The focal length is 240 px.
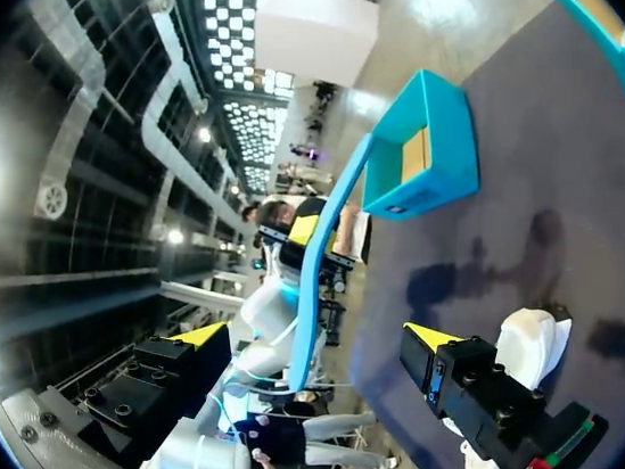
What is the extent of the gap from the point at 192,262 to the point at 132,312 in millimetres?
2824

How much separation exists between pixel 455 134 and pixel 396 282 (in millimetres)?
467

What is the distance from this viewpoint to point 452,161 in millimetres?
402

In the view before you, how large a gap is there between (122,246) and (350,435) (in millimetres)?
5530

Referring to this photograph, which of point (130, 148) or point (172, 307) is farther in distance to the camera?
point (172, 307)

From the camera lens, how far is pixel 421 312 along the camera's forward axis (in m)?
0.54

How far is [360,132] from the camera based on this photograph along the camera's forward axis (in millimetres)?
4200

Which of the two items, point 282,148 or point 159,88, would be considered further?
point 282,148

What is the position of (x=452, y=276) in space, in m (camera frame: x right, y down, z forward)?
(0.308, 0.090, 0.458)

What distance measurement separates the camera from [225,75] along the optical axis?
18.447ft

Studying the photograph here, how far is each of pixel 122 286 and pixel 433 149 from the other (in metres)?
6.17

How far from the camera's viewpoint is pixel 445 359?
0.07m

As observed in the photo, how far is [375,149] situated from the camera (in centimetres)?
77.7

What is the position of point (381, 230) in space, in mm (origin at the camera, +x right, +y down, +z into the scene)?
(265, -16, 891)

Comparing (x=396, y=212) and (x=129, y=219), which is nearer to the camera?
(x=396, y=212)

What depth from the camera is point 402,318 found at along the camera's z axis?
623 mm

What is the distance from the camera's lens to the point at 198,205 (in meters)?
6.95
